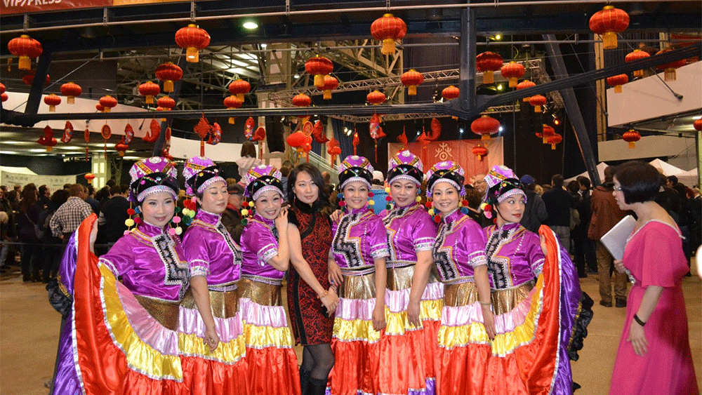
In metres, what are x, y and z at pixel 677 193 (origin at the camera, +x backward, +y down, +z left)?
(-8.30, -0.06, -4.95)

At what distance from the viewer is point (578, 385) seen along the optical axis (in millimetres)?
3365

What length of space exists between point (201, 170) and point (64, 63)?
622 inches

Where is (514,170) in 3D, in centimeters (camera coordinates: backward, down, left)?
(-1880, -92, -563)

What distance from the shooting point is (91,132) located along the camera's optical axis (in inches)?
630

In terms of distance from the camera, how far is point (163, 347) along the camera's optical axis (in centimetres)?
289

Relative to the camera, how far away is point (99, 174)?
2080 centimetres

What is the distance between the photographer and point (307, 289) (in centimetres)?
333

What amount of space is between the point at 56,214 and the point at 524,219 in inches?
286

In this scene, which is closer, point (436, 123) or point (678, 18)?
point (678, 18)

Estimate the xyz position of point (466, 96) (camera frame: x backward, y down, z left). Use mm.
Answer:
(-5801, -1072, -1225)

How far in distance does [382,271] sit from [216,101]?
2387 centimetres

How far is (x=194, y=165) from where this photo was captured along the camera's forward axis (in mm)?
3264

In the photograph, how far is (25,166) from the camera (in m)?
22.4

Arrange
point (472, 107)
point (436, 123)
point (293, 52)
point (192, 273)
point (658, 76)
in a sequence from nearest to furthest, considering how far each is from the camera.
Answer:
point (192, 273)
point (472, 107)
point (436, 123)
point (658, 76)
point (293, 52)

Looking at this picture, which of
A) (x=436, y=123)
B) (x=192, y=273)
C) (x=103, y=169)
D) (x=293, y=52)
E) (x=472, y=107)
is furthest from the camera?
(x=103, y=169)

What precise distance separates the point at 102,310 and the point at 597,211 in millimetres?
6562

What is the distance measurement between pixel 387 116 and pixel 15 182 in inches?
506

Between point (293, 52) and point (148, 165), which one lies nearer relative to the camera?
point (148, 165)

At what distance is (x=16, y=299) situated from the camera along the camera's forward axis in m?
8.26

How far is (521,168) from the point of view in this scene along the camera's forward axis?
66.2ft

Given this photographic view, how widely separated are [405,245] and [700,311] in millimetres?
5338
